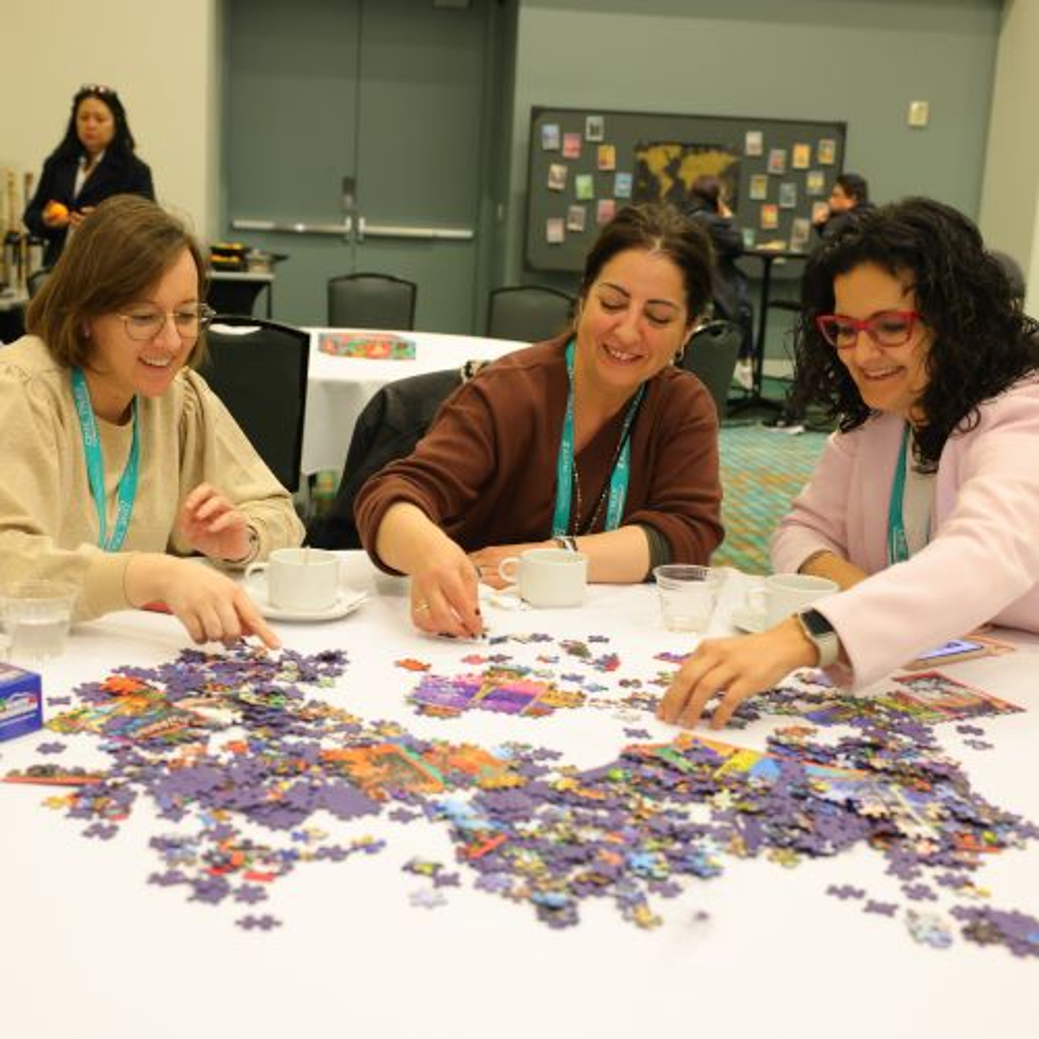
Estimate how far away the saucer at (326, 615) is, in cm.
197.4
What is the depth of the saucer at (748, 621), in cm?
207.6
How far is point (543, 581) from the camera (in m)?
2.125
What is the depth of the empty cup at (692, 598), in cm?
204.9
